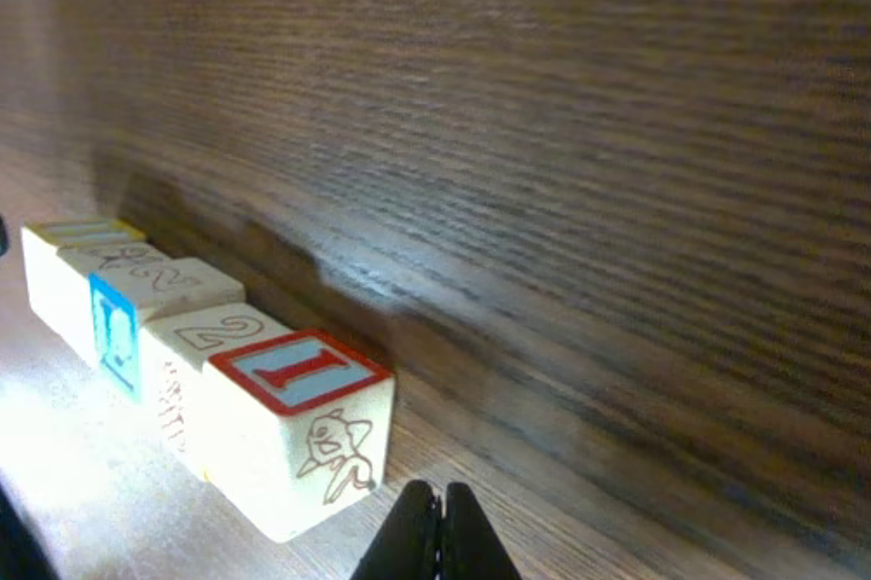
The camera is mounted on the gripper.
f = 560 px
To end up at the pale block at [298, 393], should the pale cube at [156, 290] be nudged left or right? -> Right.
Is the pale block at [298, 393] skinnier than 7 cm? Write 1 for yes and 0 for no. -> 1
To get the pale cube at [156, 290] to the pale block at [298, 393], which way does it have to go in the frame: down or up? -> Down.
